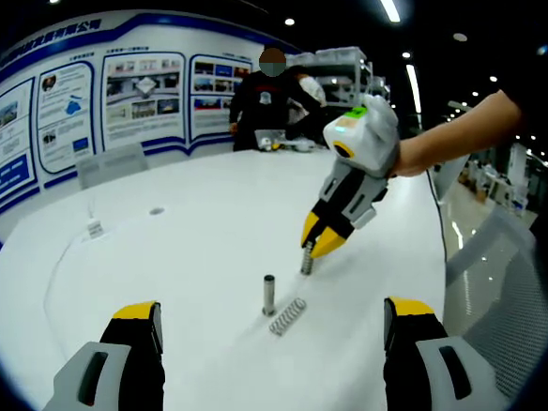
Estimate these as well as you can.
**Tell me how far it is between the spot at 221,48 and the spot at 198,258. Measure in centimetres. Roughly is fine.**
267

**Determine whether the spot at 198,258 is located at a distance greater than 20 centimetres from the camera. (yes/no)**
yes

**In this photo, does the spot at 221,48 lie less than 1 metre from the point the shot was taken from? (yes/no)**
no

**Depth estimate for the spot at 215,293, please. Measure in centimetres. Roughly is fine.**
23

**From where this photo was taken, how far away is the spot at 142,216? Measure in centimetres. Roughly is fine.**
41

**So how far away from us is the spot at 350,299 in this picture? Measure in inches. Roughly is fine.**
9

